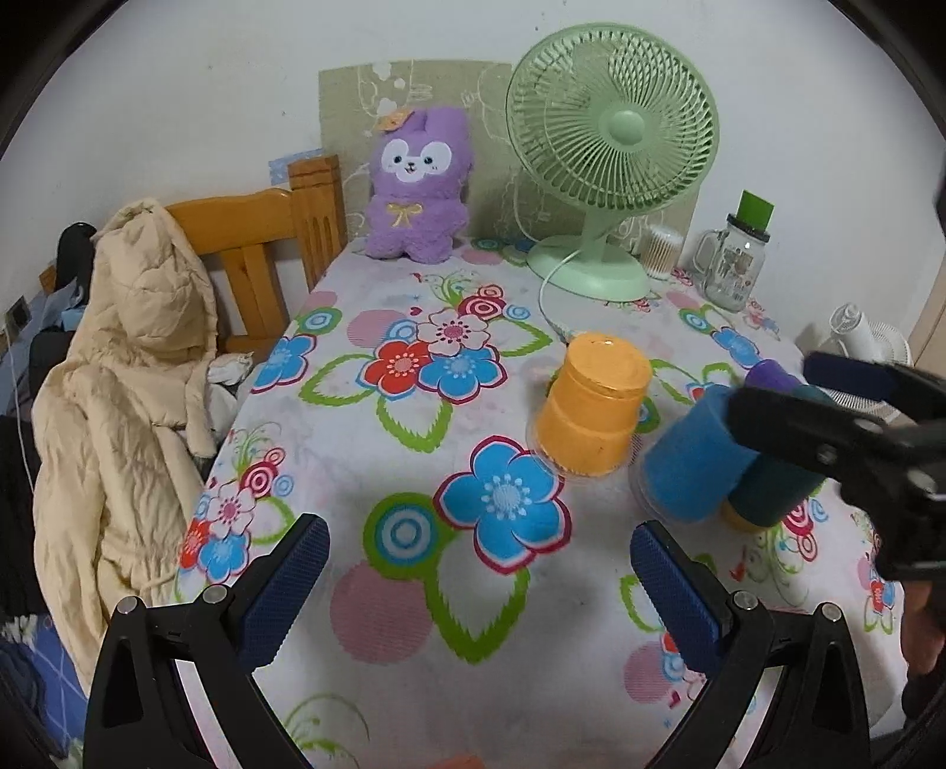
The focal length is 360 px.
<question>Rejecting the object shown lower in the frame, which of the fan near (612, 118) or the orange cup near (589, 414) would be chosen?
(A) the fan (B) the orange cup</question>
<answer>A</answer>
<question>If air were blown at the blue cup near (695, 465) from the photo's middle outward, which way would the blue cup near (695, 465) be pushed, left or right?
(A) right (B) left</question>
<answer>A</answer>
